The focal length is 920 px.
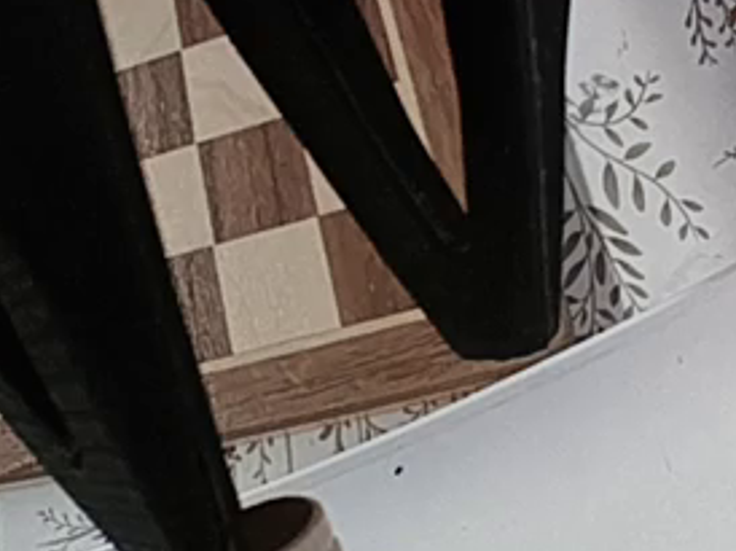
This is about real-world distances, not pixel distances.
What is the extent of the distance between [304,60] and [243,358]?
130 mm

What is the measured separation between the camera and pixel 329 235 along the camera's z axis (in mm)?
240

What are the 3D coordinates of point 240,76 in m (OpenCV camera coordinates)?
(-0.036, -0.056, 0.255)

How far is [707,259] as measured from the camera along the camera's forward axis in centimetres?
24.3

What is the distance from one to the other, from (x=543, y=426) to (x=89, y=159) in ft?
0.66

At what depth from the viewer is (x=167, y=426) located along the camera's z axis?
0.229ft

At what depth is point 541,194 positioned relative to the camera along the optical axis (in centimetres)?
10.1

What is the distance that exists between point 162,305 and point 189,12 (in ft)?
0.71

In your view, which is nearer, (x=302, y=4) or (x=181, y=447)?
(x=181, y=447)

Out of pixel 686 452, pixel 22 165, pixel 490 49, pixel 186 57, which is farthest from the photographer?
pixel 186 57

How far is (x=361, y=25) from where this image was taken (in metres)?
0.12

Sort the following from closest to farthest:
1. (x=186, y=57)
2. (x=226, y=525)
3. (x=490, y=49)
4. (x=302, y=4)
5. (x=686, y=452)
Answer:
(x=226, y=525), (x=490, y=49), (x=302, y=4), (x=686, y=452), (x=186, y=57)

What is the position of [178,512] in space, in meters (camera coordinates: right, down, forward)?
(-0.016, 0.020, 0.074)

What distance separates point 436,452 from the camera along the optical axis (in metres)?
0.25

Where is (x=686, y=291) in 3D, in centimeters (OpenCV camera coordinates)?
(8.7, 0.5, 24.0)

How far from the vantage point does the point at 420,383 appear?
22.8cm

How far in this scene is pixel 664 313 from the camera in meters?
0.23

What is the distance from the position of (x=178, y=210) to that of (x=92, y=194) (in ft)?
0.63

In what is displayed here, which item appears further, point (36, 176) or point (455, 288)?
point (455, 288)

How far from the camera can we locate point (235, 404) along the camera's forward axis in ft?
0.78

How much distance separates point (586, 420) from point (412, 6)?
0.403 feet

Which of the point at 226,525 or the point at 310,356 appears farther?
the point at 310,356

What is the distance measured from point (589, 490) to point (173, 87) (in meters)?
0.16
